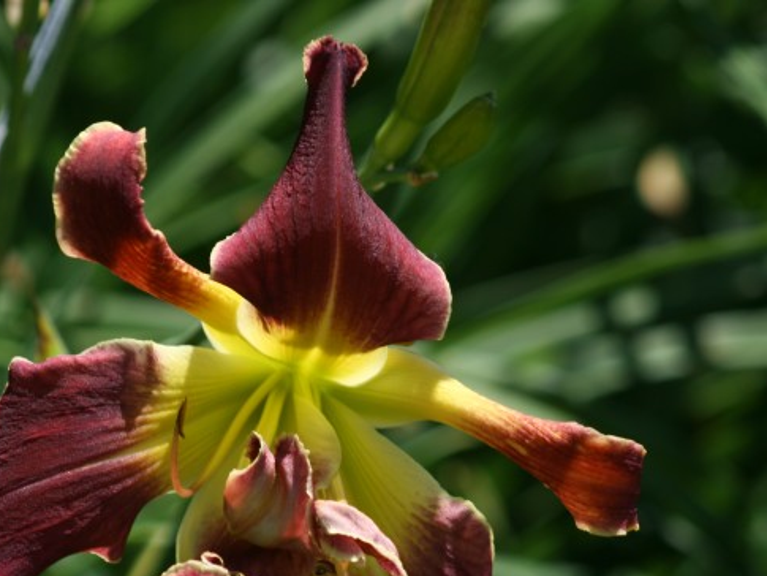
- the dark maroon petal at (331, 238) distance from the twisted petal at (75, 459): 71 mm.
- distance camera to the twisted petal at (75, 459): 488 mm.
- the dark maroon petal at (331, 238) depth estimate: 471 mm.
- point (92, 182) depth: 474 mm.
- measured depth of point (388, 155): 541 mm.
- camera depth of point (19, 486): 481 mm.
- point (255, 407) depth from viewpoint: 516 mm.
